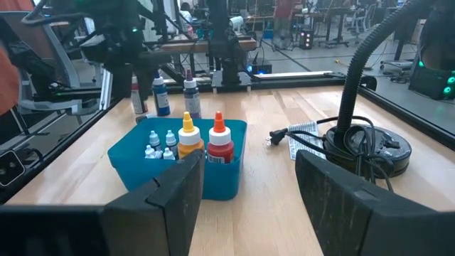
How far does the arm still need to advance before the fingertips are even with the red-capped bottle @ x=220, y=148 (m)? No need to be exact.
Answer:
0.15m.
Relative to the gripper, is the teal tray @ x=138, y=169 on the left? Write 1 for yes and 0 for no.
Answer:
1
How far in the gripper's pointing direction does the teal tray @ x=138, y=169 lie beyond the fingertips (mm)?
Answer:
164mm.
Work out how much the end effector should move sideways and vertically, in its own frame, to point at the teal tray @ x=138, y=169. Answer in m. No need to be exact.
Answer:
Left by 0.13m, then down by 0.10m.
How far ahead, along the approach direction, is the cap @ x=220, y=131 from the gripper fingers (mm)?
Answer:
157mm.
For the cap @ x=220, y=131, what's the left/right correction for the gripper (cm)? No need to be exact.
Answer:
Left by 2cm.
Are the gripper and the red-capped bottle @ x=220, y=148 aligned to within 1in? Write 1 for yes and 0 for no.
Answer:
0
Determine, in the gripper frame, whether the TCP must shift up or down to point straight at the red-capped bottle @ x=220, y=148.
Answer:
Down.
